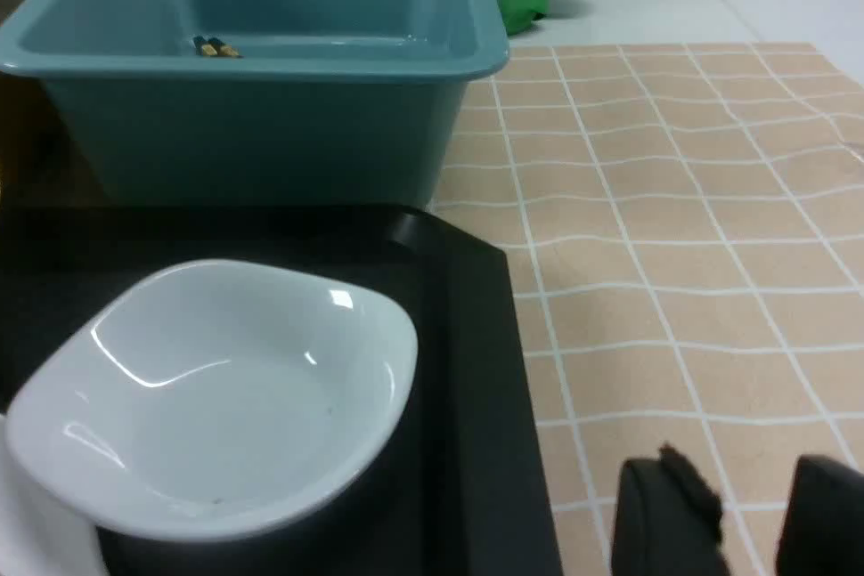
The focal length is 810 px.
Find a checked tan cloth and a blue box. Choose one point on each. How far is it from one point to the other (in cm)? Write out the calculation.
Checked tan cloth: at (693, 238), depth ≈ 38.5 cm
Blue box: at (248, 113), depth ≈ 35.2 cm
Offset in the image plane ≈ 21.1 cm
Depth offset = 38.5 − 35.2 = 3.3 cm
Straight-line distance = √(offset in the image plane² + depth offset²) = √(21.1² + 3.3²) = 21.4 cm
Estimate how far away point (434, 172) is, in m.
0.40
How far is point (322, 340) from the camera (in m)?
0.32
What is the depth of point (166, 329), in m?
0.32
